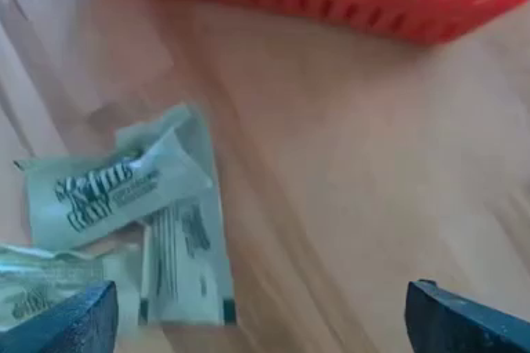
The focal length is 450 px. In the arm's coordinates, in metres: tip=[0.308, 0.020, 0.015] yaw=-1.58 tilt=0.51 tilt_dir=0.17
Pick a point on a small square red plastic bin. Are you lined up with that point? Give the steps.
Small square red plastic bin: at (421, 7)
Going straight down, the gripper lands at: (270, 295)
Offset right in the picture ≈ 0.041 m
Offset up in the picture ≈ 0.075 m
Picture right, in the arm's axes = (cos(yaw), sin(yaw)) = (cos(-1.58), sin(-1.58)) = (-0.009, -1.000)
Picture up, in the arm's axes = (-sin(yaw), cos(yaw)) = (1.000, -0.009)
Move = offset right · picture right + offset up · picture up = 0.041 · (-0.009, -1.000) + 0.075 · (1.000, -0.009) = (0.075, -0.042) m
Target = tip + move = (0.308, 0.020) + (0.075, -0.042) = (0.383, -0.022) m
Length of the move = √(0.075² + (-0.042)²) = 0.086 m
Lined up (within 0.02 m)? 0.086 ≥ 0.02, so no
